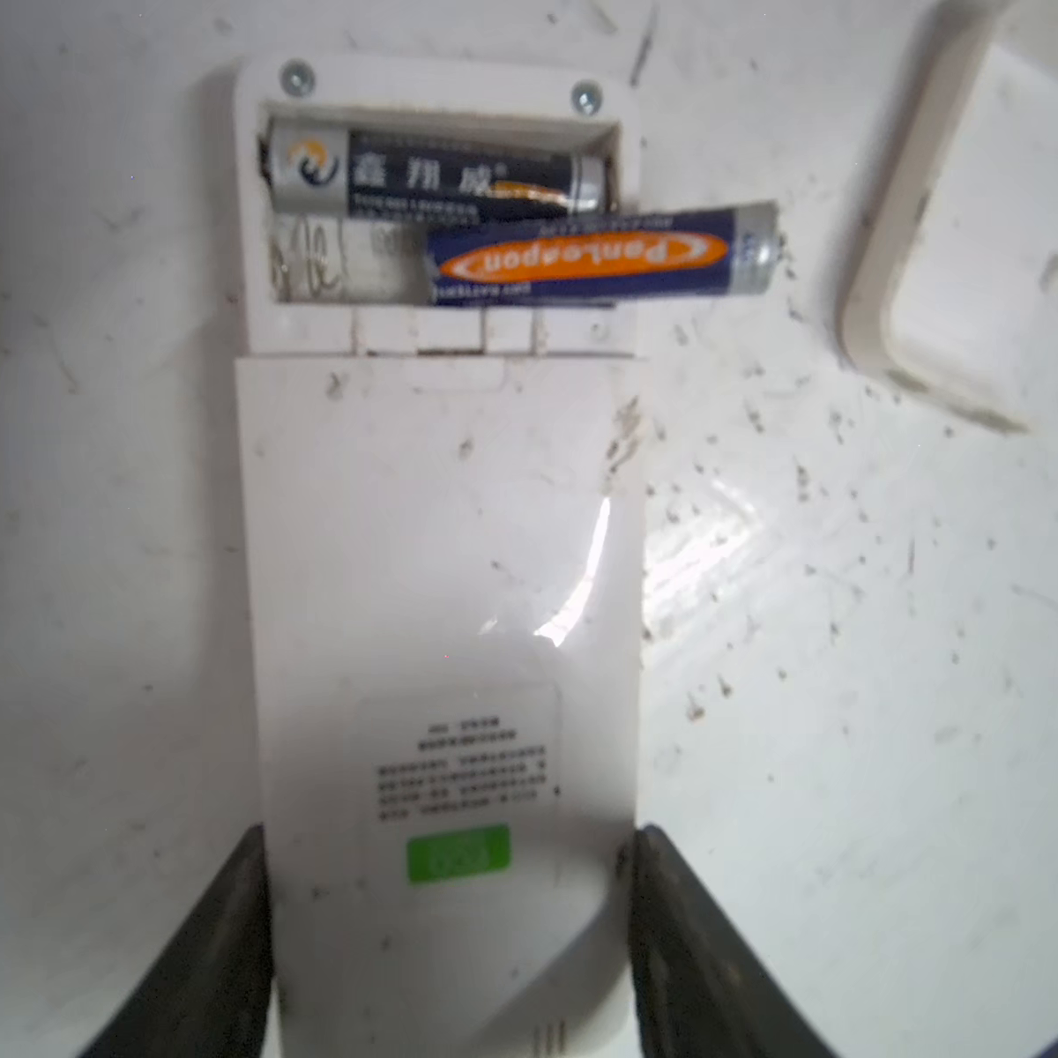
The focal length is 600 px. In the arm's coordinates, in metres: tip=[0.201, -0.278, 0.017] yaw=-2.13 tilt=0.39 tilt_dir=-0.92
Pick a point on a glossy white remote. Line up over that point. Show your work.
Glossy white remote: pixel (443, 596)
Where the gripper would land: (447, 859)
Offset right in the image: about -0.002 m
Offset up in the image: about 0.043 m
Image right, in the arm's axes = (cos(yaw), sin(yaw)) = (cos(-2.13), sin(-2.13)) = (-0.531, -0.848)
Image up, in the arm's axes = (-sin(yaw), cos(yaw)) = (0.848, -0.531)
Move = offset right * image right + offset up * image up = -0.002 * (-0.531, -0.848) + 0.043 * (0.848, -0.531) = (0.038, -0.021) m
Goal = tip + move = (0.201, -0.278) + (0.038, -0.021) = (0.239, -0.299) m
Distance to move = sqrt(0.038^2 + (-0.021)^2) = 0.043 m
Already lined up (within 0.02 m)? 0.043 >= 0.02, so no
